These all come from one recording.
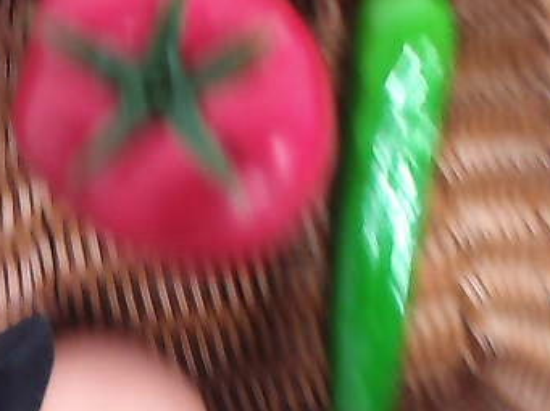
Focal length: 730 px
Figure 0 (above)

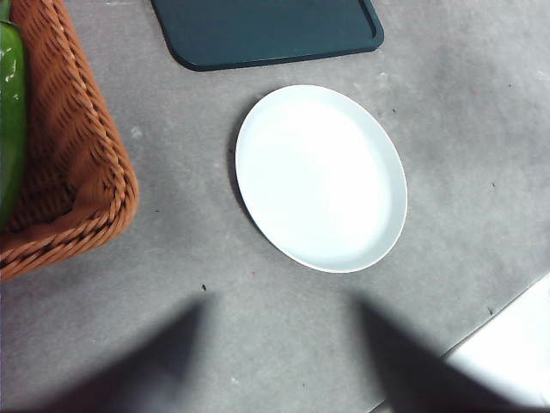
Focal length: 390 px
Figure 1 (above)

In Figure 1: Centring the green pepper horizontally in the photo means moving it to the right.
